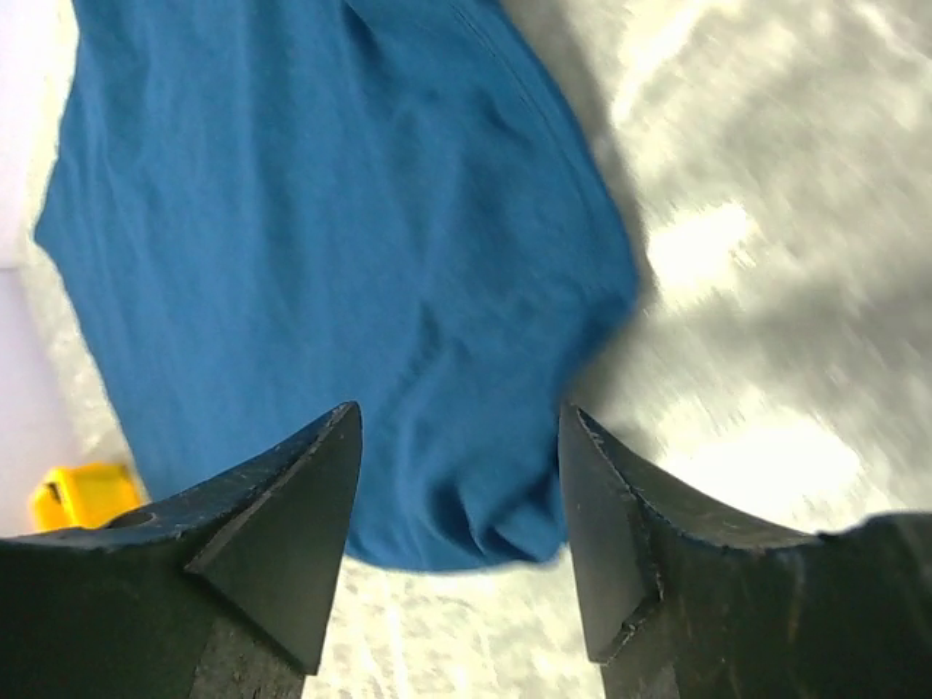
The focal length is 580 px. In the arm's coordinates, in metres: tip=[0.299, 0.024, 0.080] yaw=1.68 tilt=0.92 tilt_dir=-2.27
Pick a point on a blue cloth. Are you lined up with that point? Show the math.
Blue cloth: pixel (318, 204)
Where the gripper would land if lowered vertically: (602, 360)
Error right in the image ≈ -0.159 m
Error up in the image ≈ 0.052 m
Image right, in the arm's axes = (cos(yaw), sin(yaw)) = (cos(1.68), sin(1.68)) = (-0.109, 0.994)
Image up, in the arm's axes = (-sin(yaw), cos(yaw)) = (-0.994, -0.109)
Move = error right × image right + error up × image up = -0.159 × (-0.109, 0.994) + 0.052 × (-0.994, -0.109) = (-0.034, -0.164) m
Goal = tip + move = (0.299, 0.024) + (-0.034, -0.164) = (0.265, -0.140) m
Distance to move = √((-0.034)² + (-0.164)²) = 0.167 m
Lined up (within 0.02 m)? 0.167 ≥ 0.02, so no
